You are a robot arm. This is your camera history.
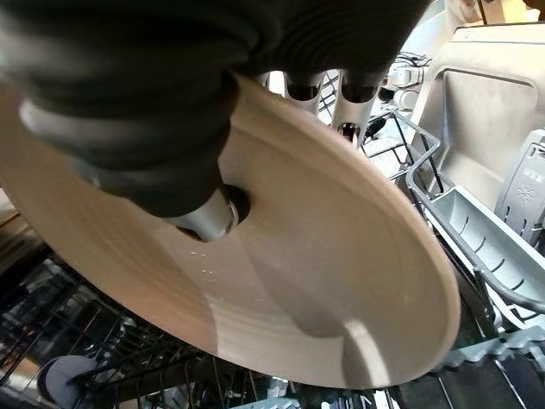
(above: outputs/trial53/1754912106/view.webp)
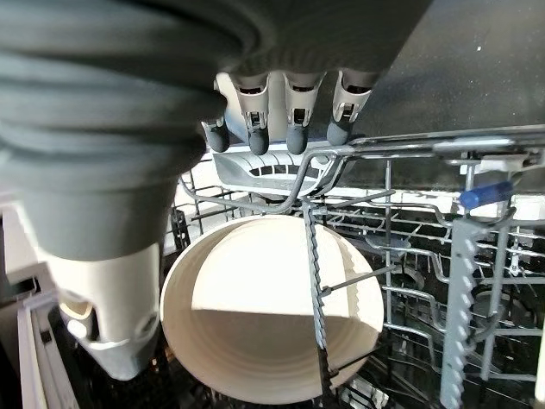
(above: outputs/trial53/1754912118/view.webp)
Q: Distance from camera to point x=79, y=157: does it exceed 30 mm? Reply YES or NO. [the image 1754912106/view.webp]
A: YES
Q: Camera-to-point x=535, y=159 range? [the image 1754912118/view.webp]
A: 136 mm or so.
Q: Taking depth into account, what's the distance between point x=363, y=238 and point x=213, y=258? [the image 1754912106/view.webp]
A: Approximately 110 mm.
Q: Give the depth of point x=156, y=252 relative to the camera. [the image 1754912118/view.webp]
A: Approximately 69 mm.
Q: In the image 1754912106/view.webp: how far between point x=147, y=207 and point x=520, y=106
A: Best guess: 365 mm.
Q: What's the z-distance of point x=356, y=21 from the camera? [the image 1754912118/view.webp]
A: I'd estimate 70 mm.
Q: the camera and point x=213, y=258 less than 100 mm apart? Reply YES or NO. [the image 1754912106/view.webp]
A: NO
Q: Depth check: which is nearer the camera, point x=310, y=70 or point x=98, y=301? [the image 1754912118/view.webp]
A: It looks like point x=98, y=301 is nearer.
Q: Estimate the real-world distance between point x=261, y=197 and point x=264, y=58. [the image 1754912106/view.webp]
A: Approximately 74 mm.
